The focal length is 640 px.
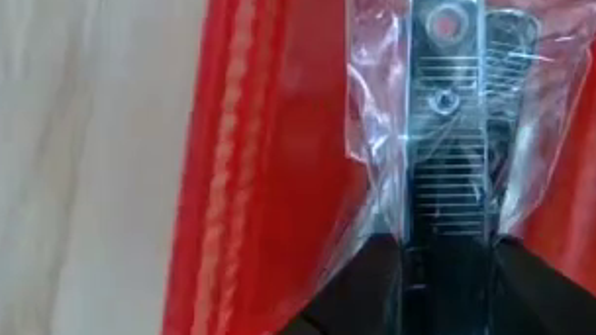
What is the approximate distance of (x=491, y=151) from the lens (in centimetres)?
9.5

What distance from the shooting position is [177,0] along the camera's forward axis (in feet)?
0.668

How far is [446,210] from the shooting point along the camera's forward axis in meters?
0.096

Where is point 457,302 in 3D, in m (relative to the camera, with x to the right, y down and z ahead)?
(0.025, 0.021, 0.097)

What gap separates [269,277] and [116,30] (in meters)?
0.090

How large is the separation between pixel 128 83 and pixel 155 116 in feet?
0.043

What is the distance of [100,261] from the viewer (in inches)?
8.21

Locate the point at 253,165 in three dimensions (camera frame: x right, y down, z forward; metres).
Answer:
(-0.012, -0.001, 0.179)

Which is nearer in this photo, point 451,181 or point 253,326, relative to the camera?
point 451,181

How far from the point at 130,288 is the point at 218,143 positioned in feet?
0.267

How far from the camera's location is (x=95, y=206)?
208 millimetres

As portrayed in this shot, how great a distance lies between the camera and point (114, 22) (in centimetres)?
20.5

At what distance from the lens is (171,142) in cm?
20.6

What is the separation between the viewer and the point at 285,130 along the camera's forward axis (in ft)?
0.648

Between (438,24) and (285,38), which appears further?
(285,38)

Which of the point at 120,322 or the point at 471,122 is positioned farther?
the point at 120,322

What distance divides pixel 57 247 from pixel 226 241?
7.0 cm

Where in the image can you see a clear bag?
(446, 112)
